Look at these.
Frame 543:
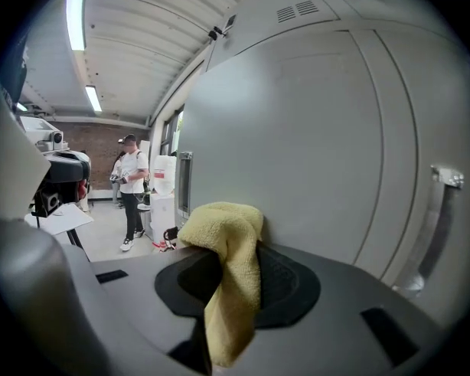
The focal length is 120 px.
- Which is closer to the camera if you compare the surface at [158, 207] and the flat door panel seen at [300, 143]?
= flat door panel seen at [300, 143]
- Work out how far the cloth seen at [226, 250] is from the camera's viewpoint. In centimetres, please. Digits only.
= 8.6
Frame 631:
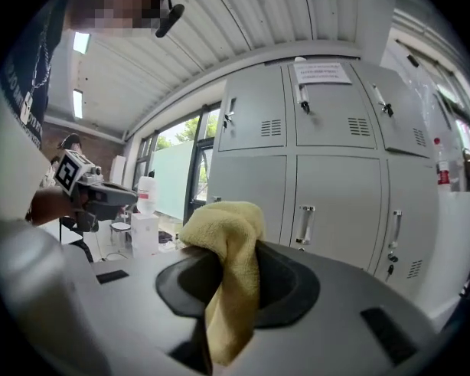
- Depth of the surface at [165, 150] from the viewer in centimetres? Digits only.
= 215.4
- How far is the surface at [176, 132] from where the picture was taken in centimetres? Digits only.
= 206.6
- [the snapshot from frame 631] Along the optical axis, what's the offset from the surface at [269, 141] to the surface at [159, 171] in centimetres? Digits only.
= 184.0
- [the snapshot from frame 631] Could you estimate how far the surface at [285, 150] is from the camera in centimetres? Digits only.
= 32.7
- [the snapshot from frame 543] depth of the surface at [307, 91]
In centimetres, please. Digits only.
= 6.9
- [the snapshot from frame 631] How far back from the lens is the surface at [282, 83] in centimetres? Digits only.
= 34.4
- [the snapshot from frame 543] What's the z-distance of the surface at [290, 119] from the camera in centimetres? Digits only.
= 8.2
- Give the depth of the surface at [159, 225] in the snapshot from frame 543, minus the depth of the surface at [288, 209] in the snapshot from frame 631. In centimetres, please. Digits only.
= 99.5
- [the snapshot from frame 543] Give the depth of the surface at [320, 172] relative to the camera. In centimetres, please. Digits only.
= 7.1
